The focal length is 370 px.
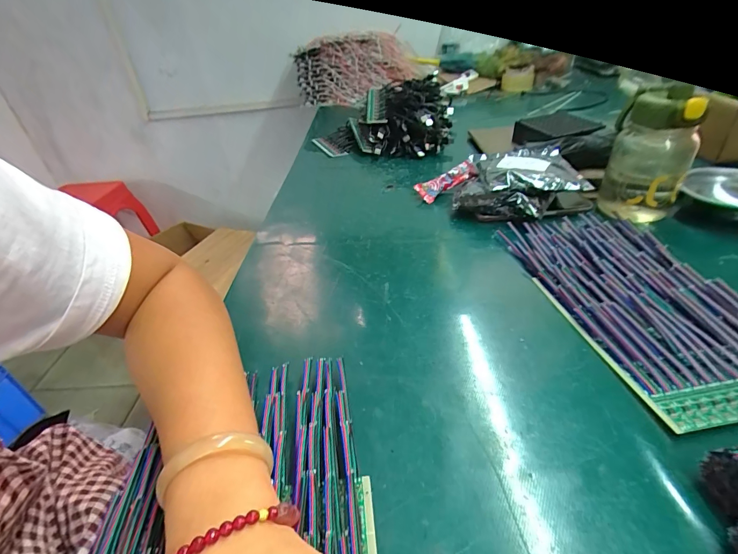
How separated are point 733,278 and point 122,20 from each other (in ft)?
5.45

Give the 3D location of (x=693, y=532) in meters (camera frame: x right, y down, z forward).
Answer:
(0.189, 0.149, 0.213)

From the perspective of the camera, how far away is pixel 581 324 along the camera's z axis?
351 mm

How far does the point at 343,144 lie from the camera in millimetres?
820

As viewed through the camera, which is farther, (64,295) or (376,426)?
(376,426)

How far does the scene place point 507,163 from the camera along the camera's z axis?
56.7 cm

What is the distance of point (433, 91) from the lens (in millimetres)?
819

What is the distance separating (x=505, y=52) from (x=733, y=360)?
1225mm

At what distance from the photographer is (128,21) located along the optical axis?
3.838 ft

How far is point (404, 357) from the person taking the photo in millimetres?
329

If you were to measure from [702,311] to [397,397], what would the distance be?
306 millimetres

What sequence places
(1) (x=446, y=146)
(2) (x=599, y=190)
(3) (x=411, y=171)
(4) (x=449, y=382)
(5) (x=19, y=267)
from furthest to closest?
1. (1) (x=446, y=146)
2. (3) (x=411, y=171)
3. (2) (x=599, y=190)
4. (4) (x=449, y=382)
5. (5) (x=19, y=267)

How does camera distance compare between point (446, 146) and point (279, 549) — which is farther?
point (446, 146)

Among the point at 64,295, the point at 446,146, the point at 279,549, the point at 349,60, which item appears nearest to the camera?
the point at 279,549

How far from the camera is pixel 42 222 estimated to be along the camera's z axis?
21.0 cm

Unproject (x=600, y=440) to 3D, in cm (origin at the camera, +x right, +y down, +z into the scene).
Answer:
(16.5, 11.6, 26.0)

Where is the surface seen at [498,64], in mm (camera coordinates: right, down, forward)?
(434, -713, 1226)

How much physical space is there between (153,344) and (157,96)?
1.41m

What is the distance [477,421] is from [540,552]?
84 mm

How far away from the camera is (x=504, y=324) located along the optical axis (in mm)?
357

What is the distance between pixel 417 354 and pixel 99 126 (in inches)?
67.11

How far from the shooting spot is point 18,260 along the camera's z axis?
20.0cm

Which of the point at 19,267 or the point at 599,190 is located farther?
the point at 599,190
